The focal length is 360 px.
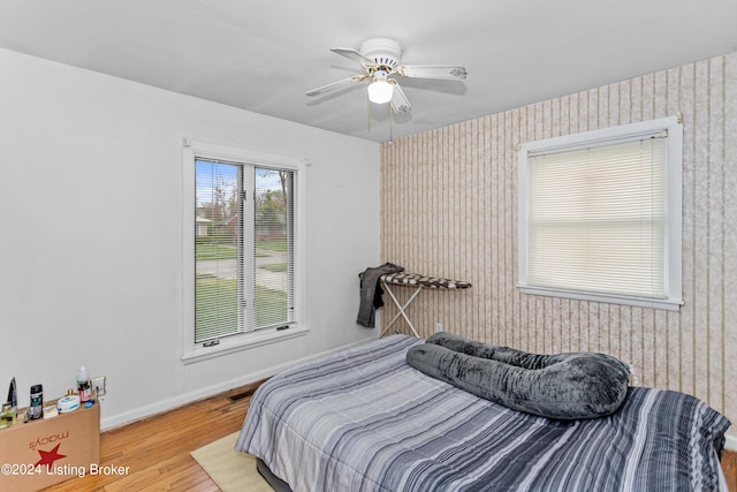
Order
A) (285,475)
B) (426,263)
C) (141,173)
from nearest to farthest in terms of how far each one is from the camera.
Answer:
(285,475)
(141,173)
(426,263)

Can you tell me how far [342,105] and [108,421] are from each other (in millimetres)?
2956

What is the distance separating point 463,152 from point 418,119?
56cm

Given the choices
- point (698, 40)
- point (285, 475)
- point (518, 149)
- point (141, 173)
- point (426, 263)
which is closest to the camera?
point (285, 475)

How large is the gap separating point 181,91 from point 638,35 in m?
3.04

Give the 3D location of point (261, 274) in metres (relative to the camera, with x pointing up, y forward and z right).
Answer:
(-0.27, 3.42, -1.01)

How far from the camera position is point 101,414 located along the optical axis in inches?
98.3

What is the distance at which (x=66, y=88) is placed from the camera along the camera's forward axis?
2330mm

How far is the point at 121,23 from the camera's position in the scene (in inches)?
74.1

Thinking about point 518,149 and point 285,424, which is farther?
point 518,149

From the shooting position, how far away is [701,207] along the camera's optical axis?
7.72 ft

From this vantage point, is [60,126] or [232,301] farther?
[232,301]

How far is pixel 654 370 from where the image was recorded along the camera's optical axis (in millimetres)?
2551

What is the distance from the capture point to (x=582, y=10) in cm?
179

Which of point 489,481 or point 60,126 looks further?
point 60,126

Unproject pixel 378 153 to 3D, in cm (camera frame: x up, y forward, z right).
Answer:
(112, 437, 12)

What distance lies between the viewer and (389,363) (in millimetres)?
2252

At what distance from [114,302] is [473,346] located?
247cm

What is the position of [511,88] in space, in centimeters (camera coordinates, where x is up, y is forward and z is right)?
(120, 273, 109)

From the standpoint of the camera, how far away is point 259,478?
78.4 inches

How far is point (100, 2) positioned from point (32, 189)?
125 centimetres

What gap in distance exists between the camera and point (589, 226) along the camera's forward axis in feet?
9.39

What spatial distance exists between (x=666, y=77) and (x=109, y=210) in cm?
394
